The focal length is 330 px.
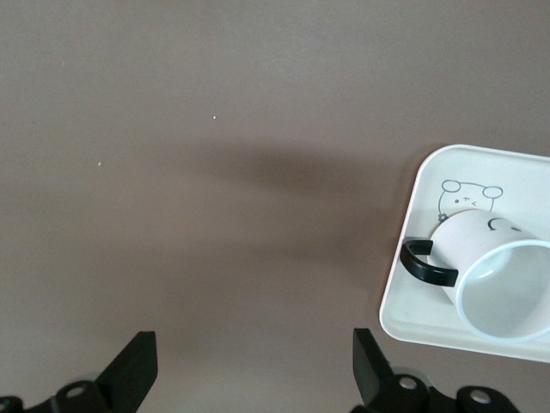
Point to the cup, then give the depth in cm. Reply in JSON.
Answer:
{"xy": [493, 275], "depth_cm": 34.5}

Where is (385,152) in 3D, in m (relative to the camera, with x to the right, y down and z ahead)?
(0.102, -0.054, 0.315)

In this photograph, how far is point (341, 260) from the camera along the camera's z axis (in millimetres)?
353

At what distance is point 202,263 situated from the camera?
363mm

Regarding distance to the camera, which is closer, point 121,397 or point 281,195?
point 121,397

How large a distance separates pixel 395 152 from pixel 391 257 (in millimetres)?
111

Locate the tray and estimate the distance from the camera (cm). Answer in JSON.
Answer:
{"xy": [412, 292], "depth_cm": 35.8}

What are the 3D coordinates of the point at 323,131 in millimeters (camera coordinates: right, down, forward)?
(43, -74, 311)

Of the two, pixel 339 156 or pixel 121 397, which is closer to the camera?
pixel 121 397

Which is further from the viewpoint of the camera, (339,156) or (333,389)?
(333,389)

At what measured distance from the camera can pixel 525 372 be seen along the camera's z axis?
389 mm

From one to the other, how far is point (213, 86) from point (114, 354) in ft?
1.125

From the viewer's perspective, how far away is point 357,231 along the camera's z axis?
34.1cm

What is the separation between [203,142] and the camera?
0.320 m

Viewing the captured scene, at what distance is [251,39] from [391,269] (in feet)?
0.850

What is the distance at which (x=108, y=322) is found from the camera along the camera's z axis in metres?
0.395

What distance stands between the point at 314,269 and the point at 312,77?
0.631 ft

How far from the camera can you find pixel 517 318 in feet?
0.957

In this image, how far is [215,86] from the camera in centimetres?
30.3
